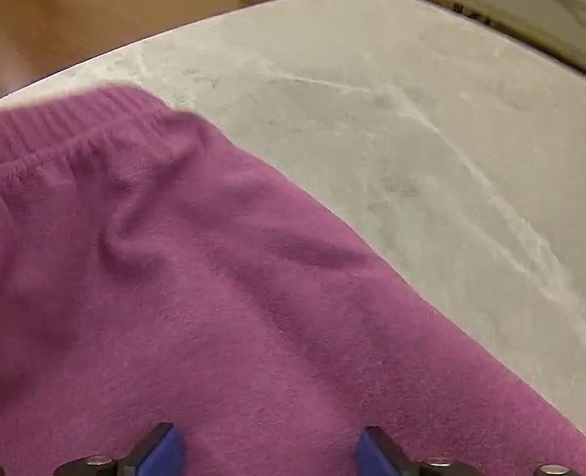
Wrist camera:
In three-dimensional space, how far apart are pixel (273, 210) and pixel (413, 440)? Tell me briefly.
The distance is about 111 mm.
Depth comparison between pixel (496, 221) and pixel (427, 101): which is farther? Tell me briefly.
I'd go with pixel (427, 101).
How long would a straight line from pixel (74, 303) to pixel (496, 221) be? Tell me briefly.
My estimate is 188 mm.
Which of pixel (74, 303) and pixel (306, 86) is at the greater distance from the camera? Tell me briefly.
Pixel (306, 86) is more distant.
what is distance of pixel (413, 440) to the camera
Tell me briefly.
Maybe 136 mm.
